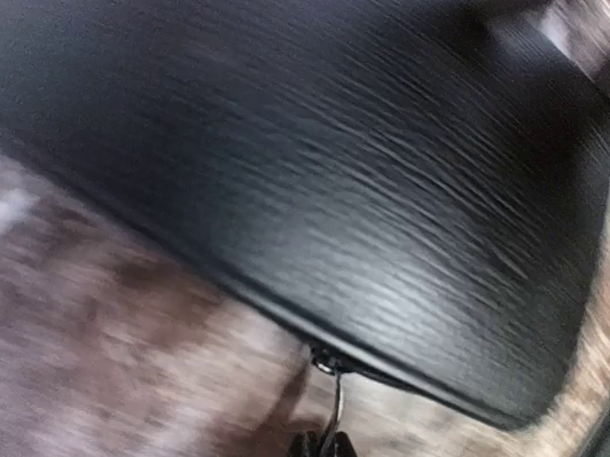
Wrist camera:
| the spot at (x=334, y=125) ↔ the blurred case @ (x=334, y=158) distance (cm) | 0.6 |
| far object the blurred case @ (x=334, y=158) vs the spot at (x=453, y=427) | spot at (x=453, y=427) |
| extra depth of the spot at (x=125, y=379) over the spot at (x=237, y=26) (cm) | 2.3 |
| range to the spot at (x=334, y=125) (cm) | 6.8 |
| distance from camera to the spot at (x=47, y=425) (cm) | 8.8 |
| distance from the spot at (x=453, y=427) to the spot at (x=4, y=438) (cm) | 13.9 |
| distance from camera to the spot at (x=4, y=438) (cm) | 8.5 |
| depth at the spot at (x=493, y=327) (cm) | 6.8 |
